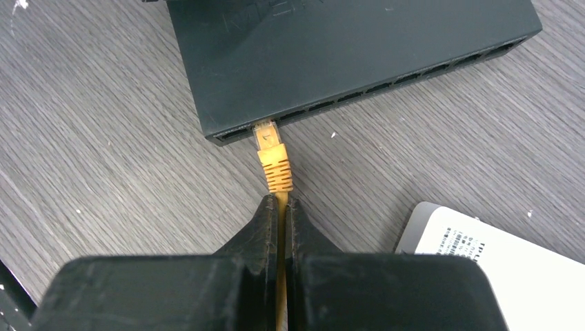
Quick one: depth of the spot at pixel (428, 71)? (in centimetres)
roughly 14.6 cm
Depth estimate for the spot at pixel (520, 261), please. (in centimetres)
roughly 11.8 cm
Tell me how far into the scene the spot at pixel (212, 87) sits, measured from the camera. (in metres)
roughly 0.130 m
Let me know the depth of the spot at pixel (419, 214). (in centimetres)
roughly 13.8 cm
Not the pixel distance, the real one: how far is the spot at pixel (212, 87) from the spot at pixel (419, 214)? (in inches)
roughly 4.3 in
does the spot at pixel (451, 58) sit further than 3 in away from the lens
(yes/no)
yes
